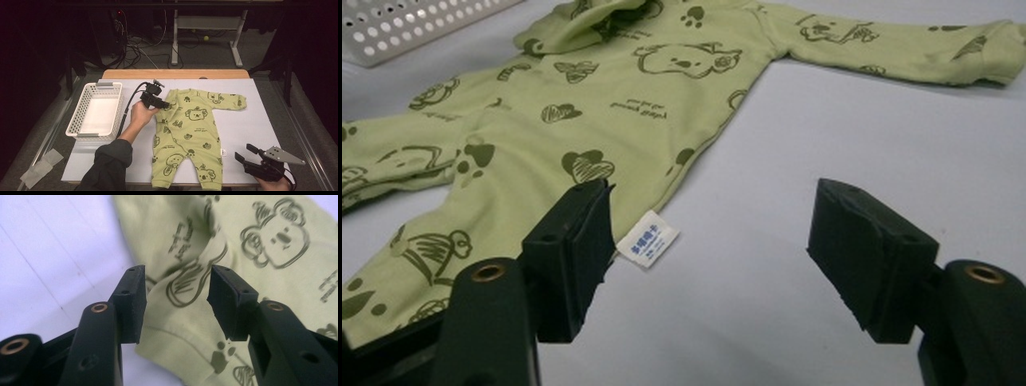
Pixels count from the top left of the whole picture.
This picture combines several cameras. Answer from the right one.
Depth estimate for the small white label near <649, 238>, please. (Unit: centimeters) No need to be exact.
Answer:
About 17 centimeters
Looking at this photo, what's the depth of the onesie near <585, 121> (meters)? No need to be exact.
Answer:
About 0.25 meters
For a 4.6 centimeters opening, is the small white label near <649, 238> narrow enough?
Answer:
Yep
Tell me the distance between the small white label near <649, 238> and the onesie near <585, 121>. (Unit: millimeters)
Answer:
About 120 millimeters
